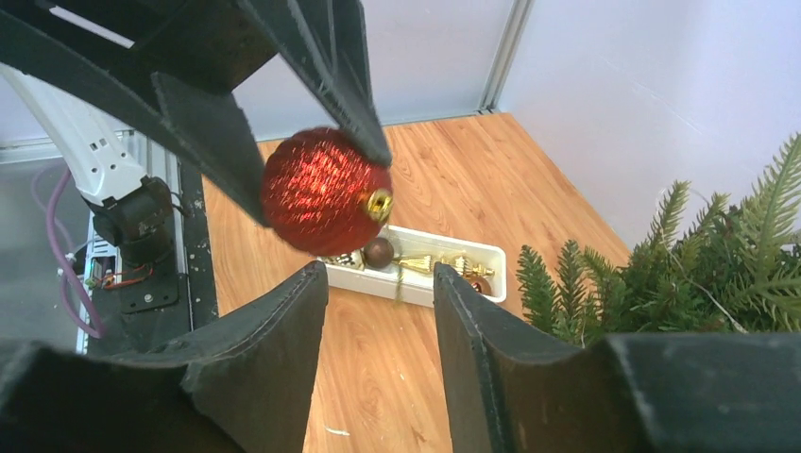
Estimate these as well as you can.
required jaw opening for the red glitter bauble at (326, 191): 0.055 meters
larger camera distance the dark brown ball at (379, 250) or the red glitter bauble at (326, 191): The dark brown ball
